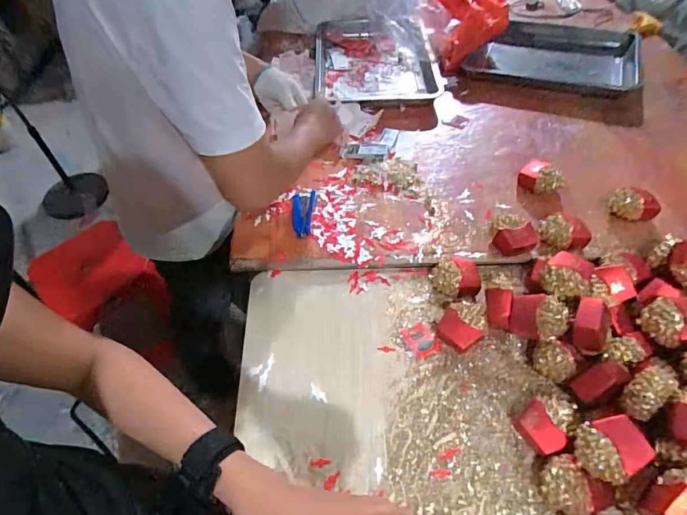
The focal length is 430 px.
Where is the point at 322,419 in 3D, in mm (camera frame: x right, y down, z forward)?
(-33, 252, 661)

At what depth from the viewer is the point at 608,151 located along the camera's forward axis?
1.009 metres

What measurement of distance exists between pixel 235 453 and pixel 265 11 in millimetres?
1980

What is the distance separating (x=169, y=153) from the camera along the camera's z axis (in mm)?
682

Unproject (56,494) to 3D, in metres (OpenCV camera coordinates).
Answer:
(-0.200, 0.165, 0.282)

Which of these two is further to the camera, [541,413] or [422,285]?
[422,285]

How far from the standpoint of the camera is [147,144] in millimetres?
676

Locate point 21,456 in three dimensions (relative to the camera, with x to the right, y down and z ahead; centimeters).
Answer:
(-21.8, 13.5, 27.2)

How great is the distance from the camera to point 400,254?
84.4 cm

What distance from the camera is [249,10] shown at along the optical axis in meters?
2.101

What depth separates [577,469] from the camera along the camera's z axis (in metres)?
0.583

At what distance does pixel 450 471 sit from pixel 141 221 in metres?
0.698

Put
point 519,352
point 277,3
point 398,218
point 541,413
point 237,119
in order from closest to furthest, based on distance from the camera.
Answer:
point 237,119, point 541,413, point 519,352, point 398,218, point 277,3

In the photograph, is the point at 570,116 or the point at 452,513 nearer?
the point at 452,513

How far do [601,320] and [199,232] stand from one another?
694 mm

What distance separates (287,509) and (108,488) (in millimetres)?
137

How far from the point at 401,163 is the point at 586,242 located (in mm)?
413

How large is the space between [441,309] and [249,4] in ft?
6.632

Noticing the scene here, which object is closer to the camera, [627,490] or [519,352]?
[627,490]

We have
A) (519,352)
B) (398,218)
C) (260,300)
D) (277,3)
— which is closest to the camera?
(519,352)

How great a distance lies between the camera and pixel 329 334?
74.7 centimetres

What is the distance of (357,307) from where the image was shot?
0.783 m

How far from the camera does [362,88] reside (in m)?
1.260
